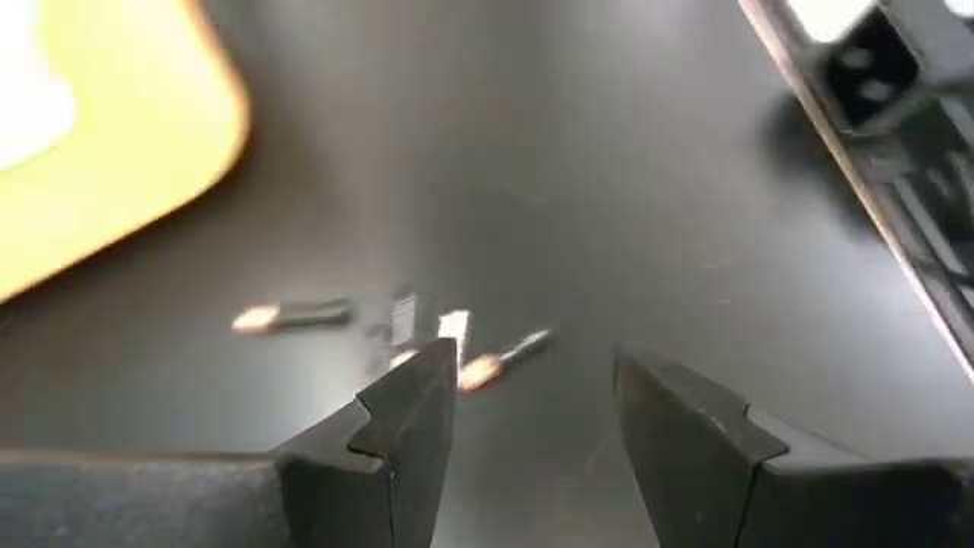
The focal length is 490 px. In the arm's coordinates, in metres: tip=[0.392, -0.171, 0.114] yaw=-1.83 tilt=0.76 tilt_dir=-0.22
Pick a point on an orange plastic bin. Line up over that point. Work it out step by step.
Orange plastic bin: at (105, 137)
Where the gripper would land: (527, 423)
Offset right in the picture: about -0.143 m
Offset up in the picture: about 0.085 m
Picture right, in the arm's axes = (cos(yaw), sin(yaw)) = (cos(-1.83), sin(-1.83)) = (-0.256, -0.967)
Picture up, in the arm's axes = (-sin(yaw), cos(yaw)) = (0.967, -0.256)
Move = offset right * picture right + offset up * picture up = -0.143 * (-0.256, -0.967) + 0.085 * (0.967, -0.256) = (0.119, 0.117) m
Goal = tip + move = (0.392, -0.171) + (0.119, 0.117) = (0.511, -0.054) m
Distance to move = sqrt(0.119^2 + 0.117^2) = 0.167 m
Lined up to begin with (within 0.02 m)? 0.167 >= 0.02, so no
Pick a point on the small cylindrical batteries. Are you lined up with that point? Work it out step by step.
Small cylindrical batteries: at (405, 314)
Where the gripper would land: (527, 423)
Offset right in the picture: about -0.050 m
Offset up in the picture: about 0.043 m
Picture right, in the arm's axes = (cos(yaw), sin(yaw)) = (cos(-1.83), sin(-1.83)) = (-0.256, -0.967)
Picture up, in the arm's axes = (-sin(yaw), cos(yaw)) = (0.967, -0.256)
Move = offset right * picture right + offset up * picture up = -0.050 * (-0.256, -0.967) + 0.043 * (0.967, -0.256) = (0.054, 0.037) m
Goal = tip + move = (0.392, -0.171) + (0.054, 0.037) = (0.446, -0.134) m
Distance to move = sqrt(0.054^2 + 0.037^2) = 0.065 m
Lined up (within 0.02 m)? 0.065 >= 0.02, so no
